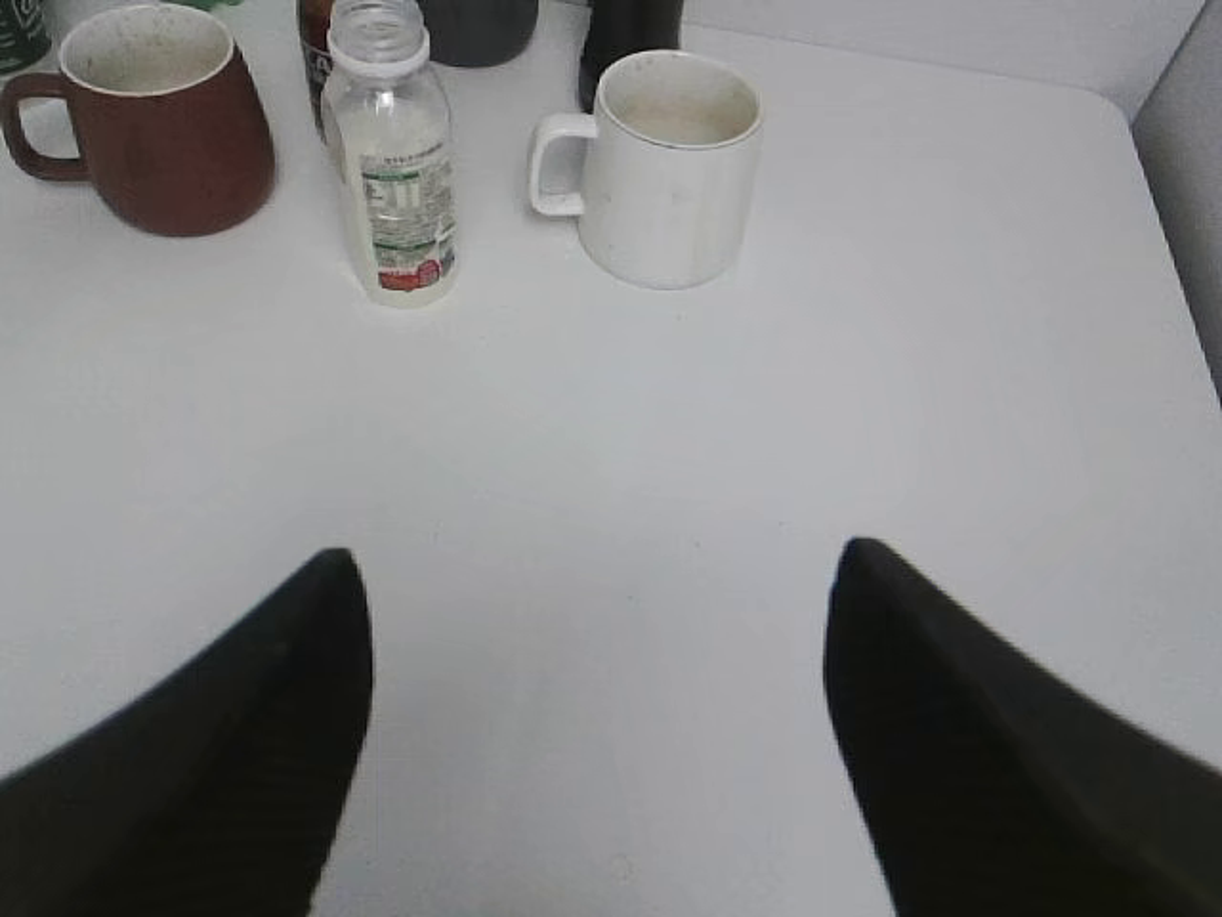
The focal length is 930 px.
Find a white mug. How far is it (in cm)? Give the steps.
Location: (659, 209)
Endpoints: (622, 278), (661, 50)
Size in pixels = √((661 − 622)² + (278 − 50)²) = 231 px
Real size ≈ 11.4 cm
Distance from the camera = focal length × real size / size in pixels = 930 × 11.4 / 231 = 45.9 cm
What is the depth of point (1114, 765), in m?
0.072
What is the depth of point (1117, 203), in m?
0.563
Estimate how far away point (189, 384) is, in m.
0.417
